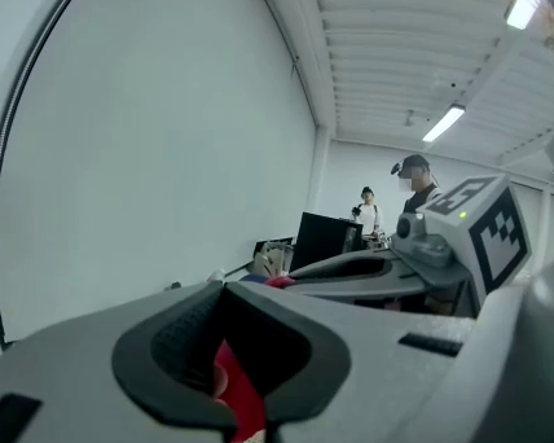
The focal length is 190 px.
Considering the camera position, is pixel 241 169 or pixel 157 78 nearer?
pixel 157 78

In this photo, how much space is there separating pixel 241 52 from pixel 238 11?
0.861ft

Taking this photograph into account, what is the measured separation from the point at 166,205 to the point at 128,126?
1.097 ft

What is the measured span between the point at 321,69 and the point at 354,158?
8.068ft

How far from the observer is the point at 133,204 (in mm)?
527

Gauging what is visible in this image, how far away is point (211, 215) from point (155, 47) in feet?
2.645

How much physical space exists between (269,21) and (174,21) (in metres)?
1.104

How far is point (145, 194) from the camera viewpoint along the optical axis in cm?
56.5

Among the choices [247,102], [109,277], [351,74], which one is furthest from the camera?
[351,74]

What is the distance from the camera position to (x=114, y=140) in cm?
39.8

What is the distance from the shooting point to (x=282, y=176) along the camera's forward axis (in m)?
2.026

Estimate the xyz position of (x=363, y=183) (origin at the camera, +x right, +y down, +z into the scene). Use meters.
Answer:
(1.867, -0.765, 4.166)

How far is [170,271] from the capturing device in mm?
785

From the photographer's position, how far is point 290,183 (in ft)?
7.761

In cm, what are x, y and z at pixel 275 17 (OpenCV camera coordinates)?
(10.1, -164.4, 110.7)

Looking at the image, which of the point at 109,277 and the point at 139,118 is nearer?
the point at 139,118

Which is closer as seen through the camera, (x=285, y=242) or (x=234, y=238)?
(x=234, y=238)

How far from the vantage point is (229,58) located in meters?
0.776

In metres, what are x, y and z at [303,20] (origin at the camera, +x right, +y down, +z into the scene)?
(0.363, -1.734, 1.223)

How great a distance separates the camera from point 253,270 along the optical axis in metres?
1.788

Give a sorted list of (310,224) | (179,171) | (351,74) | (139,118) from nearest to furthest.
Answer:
(139,118), (179,171), (310,224), (351,74)

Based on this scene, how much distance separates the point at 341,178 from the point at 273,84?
124.92 inches

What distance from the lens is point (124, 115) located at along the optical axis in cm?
40.1
